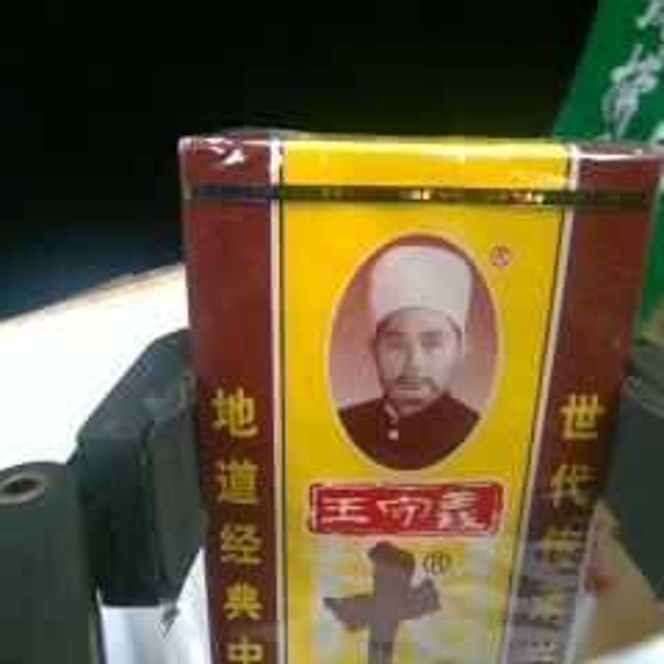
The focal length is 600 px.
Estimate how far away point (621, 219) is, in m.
0.076
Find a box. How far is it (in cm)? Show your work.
Location: (413, 266)
Edges: (200, 397), (615, 397)
Size in pixels = 615 - 200 = 415 px
Physical size: about 5.7 cm
Distance from the camera = focal length * physical size / size in pixels = 600 * 5.7 / 415 = 8.2 cm
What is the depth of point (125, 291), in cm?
40.7
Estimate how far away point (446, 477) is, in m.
0.087
